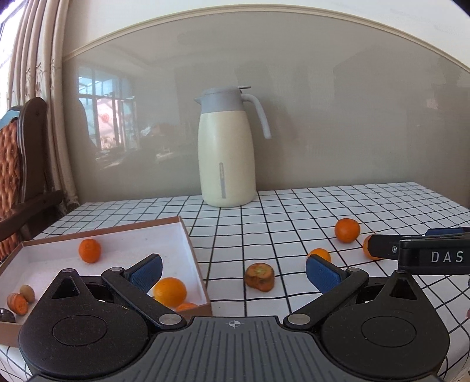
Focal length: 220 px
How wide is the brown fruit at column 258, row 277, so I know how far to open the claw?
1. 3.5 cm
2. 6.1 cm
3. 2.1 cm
1
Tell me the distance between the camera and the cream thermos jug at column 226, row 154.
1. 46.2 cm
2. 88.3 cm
1
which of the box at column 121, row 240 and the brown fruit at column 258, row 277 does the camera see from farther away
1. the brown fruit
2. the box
2
